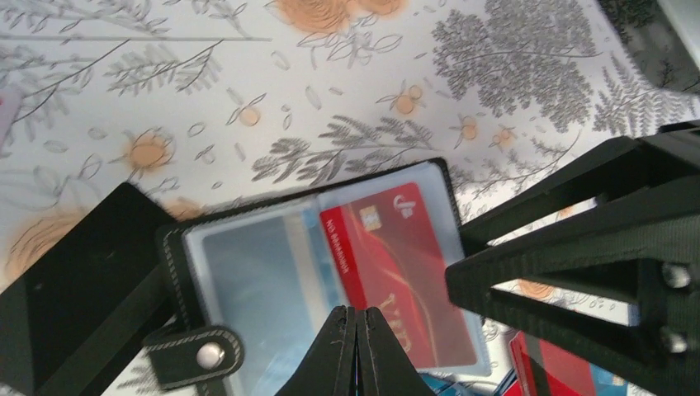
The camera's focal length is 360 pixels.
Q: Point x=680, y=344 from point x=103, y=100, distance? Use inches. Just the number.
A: 8.7
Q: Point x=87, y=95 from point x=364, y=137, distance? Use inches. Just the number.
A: 5.1
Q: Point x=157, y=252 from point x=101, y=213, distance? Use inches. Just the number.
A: 1.1
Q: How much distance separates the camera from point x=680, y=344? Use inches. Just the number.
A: 3.9
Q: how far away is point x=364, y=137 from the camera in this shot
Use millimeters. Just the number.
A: 197
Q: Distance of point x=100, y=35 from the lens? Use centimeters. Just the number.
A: 15.4
